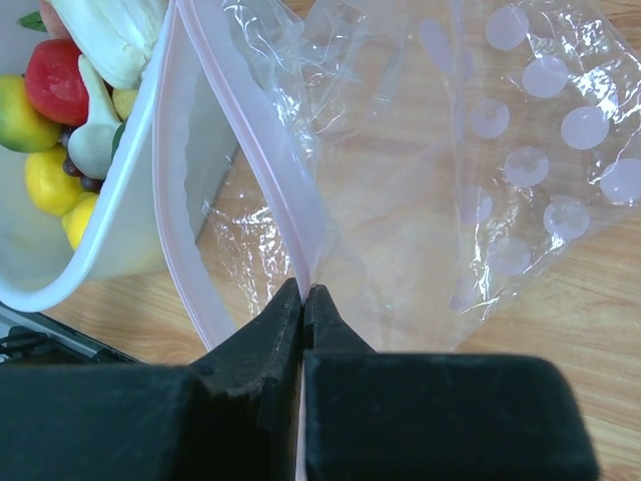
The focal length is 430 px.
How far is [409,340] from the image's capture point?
345 millimetres

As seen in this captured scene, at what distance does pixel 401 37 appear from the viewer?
346mm

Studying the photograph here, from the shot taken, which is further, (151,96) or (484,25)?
(484,25)

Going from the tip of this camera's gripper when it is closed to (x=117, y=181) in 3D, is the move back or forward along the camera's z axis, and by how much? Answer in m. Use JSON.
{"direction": "forward", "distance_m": 0.127}

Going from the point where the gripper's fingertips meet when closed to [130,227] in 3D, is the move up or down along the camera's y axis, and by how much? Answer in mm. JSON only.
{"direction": "up", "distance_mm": 26}

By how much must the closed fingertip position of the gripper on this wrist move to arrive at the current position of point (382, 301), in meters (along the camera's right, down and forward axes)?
(0.056, 0.033, 0.205)

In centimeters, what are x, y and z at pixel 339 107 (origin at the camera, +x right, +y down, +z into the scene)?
(1.6, -11.2, 36.3)

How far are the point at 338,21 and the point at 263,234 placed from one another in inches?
7.68

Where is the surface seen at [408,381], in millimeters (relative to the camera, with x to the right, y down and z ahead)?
(7, 11, 33)

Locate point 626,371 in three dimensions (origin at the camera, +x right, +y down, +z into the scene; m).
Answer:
(0.207, 0.088, 0.286)

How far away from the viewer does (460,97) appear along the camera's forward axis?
0.331m

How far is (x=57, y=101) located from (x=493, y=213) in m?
0.388

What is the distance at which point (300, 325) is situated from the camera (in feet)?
0.360

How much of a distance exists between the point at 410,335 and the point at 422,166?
0.135m

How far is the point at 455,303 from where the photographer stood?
13.09 inches

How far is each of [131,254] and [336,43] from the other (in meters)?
0.242

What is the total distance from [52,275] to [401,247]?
31.5cm

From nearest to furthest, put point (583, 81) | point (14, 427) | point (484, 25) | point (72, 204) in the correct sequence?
point (14, 427) → point (583, 81) → point (484, 25) → point (72, 204)

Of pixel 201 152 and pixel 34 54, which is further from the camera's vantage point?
pixel 34 54

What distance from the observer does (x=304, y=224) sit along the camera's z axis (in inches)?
5.56

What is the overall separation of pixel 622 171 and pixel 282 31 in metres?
0.283

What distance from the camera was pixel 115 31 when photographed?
0.310m

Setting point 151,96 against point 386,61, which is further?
point 386,61

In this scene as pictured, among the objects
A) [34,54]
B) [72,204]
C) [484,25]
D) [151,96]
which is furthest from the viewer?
[72,204]

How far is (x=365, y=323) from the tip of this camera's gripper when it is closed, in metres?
0.218

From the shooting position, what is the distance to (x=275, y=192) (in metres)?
0.140

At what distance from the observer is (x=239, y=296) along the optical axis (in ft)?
1.329
